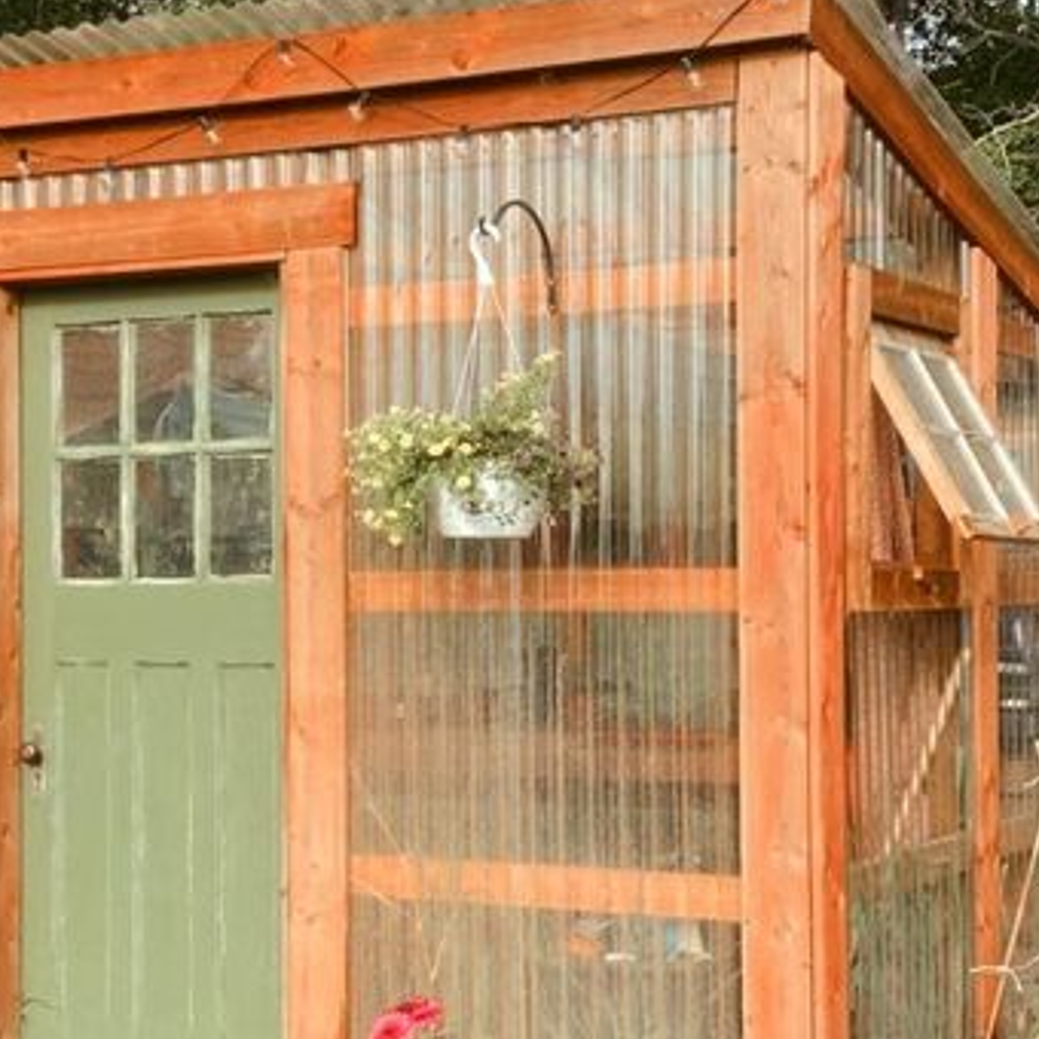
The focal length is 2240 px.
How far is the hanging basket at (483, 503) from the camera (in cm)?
440.6
